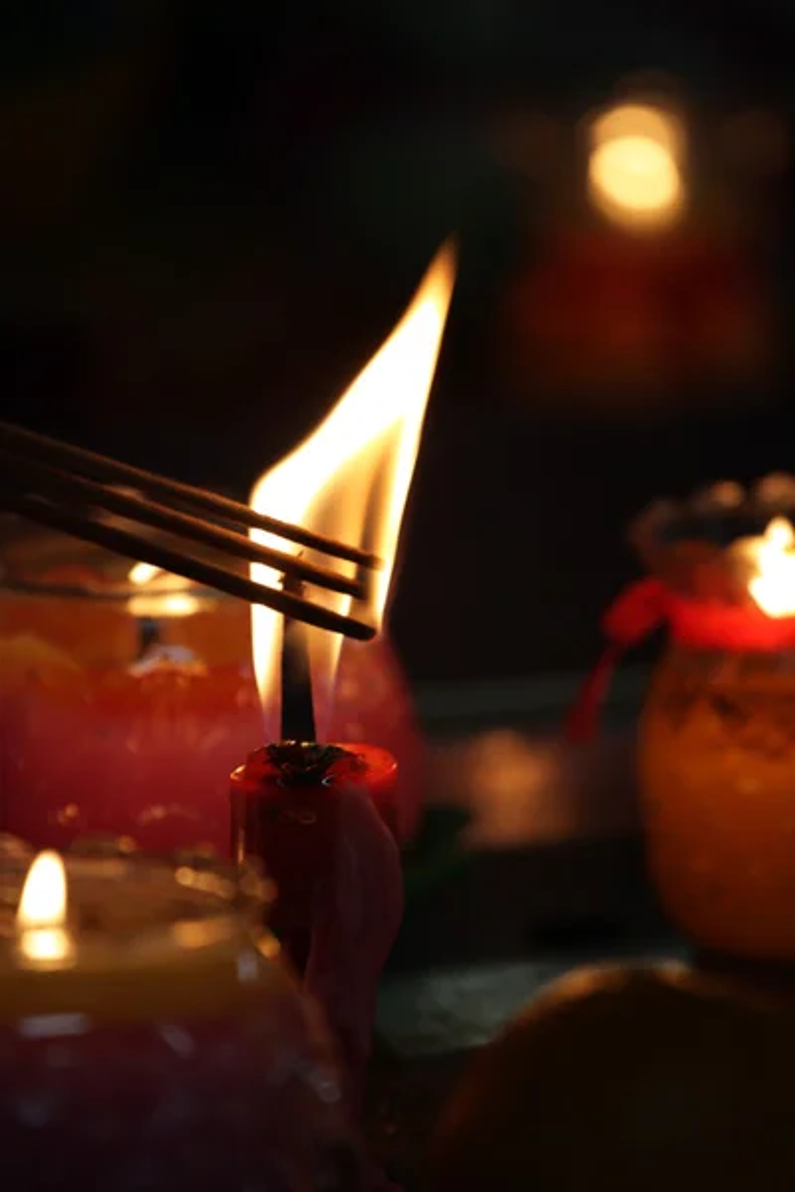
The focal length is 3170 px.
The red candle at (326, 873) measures 0.7 inches across.
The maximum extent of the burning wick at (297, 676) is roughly 1.0 inches.
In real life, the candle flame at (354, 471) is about 2.6 inches long.
